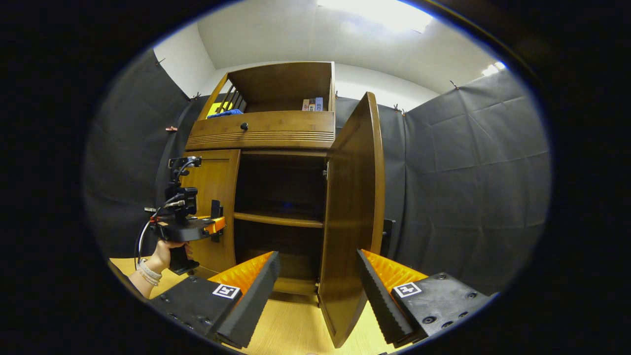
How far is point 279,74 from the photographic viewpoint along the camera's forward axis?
0.663m

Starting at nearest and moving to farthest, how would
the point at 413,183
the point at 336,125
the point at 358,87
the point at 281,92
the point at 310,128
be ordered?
the point at 310,128 < the point at 281,92 < the point at 413,183 < the point at 336,125 < the point at 358,87

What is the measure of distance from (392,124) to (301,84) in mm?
832

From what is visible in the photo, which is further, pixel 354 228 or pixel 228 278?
pixel 354 228

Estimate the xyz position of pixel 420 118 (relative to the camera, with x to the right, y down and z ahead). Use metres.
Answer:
(0.818, -0.563, 0.951)

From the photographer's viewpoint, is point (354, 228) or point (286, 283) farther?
point (286, 283)

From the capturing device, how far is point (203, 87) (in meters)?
1.335

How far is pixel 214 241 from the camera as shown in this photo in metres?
0.369

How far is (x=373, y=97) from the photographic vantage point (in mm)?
157

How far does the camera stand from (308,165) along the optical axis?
24.13 inches

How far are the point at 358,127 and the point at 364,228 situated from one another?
0.143m

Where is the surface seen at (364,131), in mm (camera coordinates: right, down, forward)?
(57, -66, 172)

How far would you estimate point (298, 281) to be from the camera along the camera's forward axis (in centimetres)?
49.4

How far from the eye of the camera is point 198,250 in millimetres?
401

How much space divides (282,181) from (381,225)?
29.54 inches

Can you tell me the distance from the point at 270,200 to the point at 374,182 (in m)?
0.754

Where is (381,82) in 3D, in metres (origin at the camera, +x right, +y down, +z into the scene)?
(0.761, -1.305, 1.388)

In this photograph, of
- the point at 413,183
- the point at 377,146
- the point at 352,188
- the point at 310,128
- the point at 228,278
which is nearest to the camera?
the point at 228,278

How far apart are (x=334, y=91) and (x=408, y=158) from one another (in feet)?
2.839

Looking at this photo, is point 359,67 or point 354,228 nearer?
point 354,228

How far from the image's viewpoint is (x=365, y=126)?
6.58 inches

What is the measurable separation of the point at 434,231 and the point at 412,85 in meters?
2.001

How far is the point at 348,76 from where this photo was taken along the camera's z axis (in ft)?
4.517
